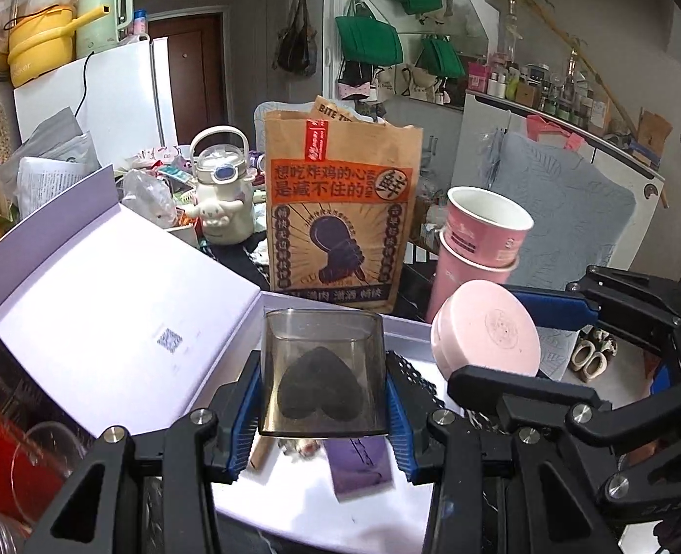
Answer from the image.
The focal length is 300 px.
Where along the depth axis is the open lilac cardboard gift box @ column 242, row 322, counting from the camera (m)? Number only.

0.285

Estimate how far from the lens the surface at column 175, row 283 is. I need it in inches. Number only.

10.6

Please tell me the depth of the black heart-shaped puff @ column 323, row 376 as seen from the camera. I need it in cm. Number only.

8.9

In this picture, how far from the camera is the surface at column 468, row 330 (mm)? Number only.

101

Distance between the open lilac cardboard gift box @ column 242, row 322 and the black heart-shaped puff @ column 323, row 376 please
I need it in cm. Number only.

21.7

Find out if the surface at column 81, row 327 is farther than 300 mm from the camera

no

